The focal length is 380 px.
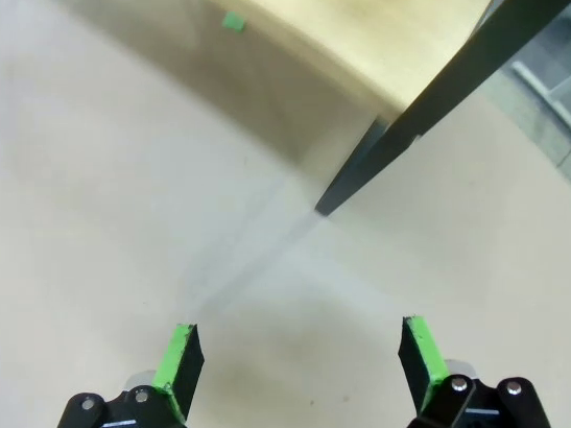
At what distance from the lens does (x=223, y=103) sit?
11.34 inches

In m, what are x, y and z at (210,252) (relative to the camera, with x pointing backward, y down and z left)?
(-0.266, 0.027, 0.054)

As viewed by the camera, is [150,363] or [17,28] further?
[17,28]

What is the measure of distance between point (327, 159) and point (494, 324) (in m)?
0.205

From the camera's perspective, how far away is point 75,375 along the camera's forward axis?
23.5 cm

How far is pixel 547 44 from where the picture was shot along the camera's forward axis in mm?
1510

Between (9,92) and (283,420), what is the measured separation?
1.203ft

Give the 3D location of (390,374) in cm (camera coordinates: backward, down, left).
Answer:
(-26.5, 12.4, -8.2)

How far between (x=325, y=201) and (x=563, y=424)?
0.355 meters

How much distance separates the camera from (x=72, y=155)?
0.265m

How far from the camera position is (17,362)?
22.9 cm

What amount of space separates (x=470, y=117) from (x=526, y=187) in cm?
8.9

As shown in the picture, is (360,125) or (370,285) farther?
(360,125)

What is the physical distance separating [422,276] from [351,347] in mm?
80

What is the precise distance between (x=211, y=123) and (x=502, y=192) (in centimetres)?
26.6

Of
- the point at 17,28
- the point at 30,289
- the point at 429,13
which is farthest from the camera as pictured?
the point at 17,28

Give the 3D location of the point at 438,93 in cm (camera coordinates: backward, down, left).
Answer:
(-10.2, -3.6, -4.6)

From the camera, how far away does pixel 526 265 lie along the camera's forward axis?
11.75 inches

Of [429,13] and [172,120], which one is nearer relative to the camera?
[429,13]

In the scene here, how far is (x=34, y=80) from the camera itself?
271 mm

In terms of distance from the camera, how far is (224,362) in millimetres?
253

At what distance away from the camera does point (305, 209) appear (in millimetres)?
281

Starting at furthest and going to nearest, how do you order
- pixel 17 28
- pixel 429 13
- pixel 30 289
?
pixel 17 28 → pixel 30 289 → pixel 429 13
